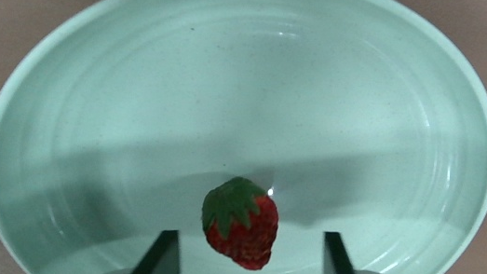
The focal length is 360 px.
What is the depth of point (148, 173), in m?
0.158
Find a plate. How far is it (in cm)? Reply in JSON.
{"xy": [296, 81], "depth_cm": 14.3}
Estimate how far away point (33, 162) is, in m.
0.134
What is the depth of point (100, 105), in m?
0.137
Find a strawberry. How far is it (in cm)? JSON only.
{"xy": [240, 218], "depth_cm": 14.8}
